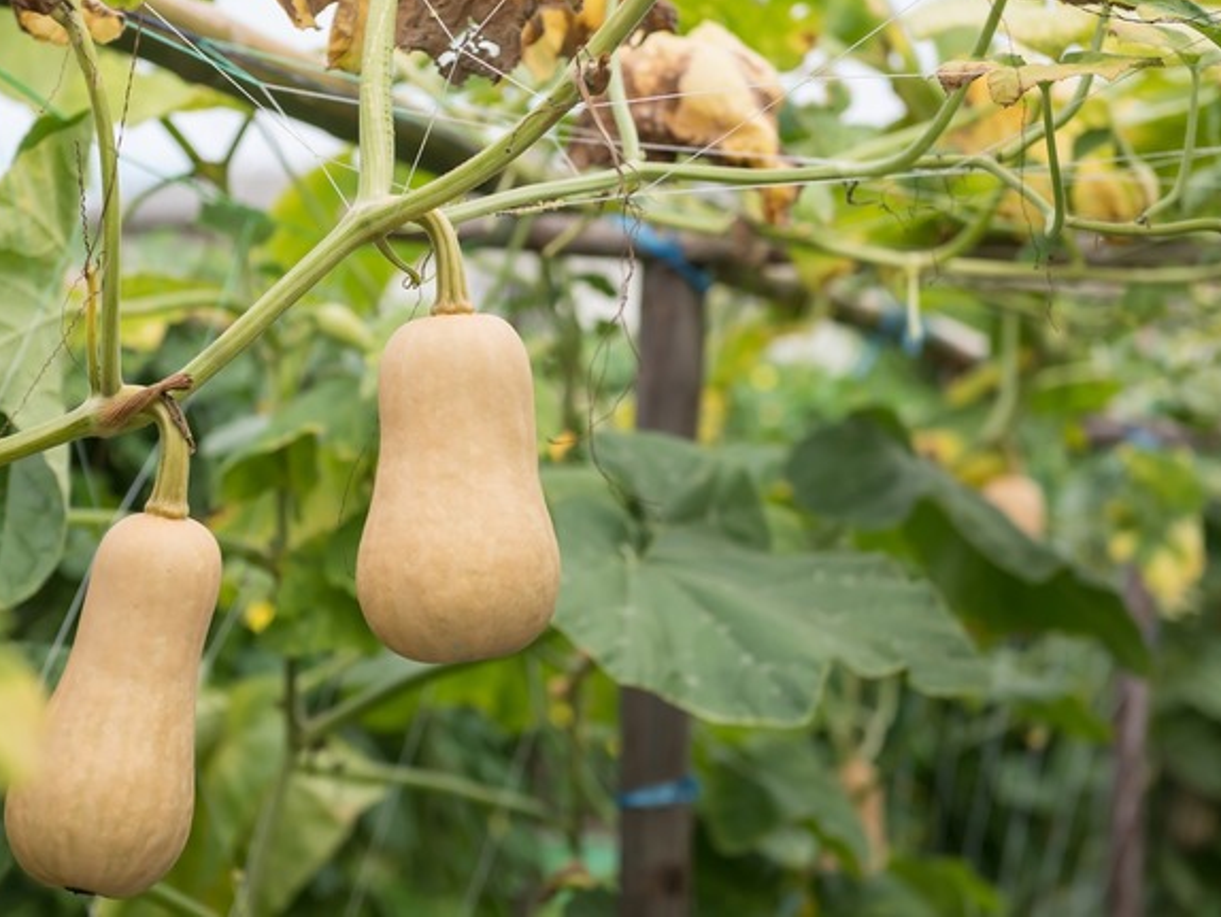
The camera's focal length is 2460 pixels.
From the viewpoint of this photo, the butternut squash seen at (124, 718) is 115.0 centimeters away.
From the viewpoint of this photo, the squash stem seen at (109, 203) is 117.3 centimeters away.
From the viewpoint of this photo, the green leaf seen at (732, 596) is 172.7 centimeters away.
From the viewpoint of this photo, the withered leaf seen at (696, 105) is 162.2 centimeters away.
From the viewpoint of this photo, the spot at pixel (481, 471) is 120.1 centimeters away.
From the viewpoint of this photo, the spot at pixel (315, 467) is 175.7 centimeters away.
